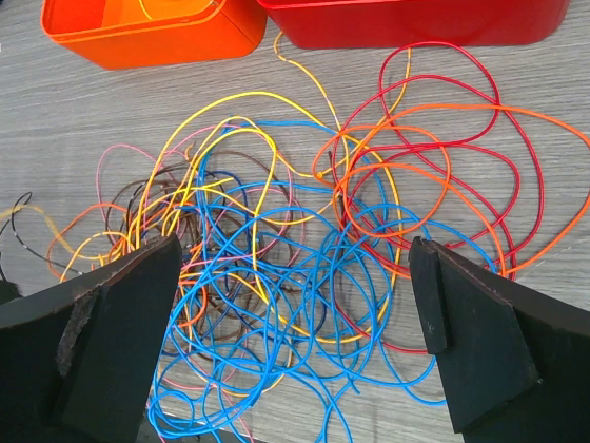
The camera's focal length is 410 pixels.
<question>Looking at the image, does the orange tray located at (94,17) sit to the right of the end effector?</question>
<answer>no</answer>
<question>Is the red tray located at (504,11) leftward or rightward of the gripper?</question>
<answer>right</answer>
<question>fingertips to the red tray located at (504,11), forward component along the tool axis only in m? Round it. Digits only.</question>
<answer>0.13</answer>
<question>After going 0.4 m forward, am I still short of the orange tray located at (94,17)?</question>
<answer>no</answer>
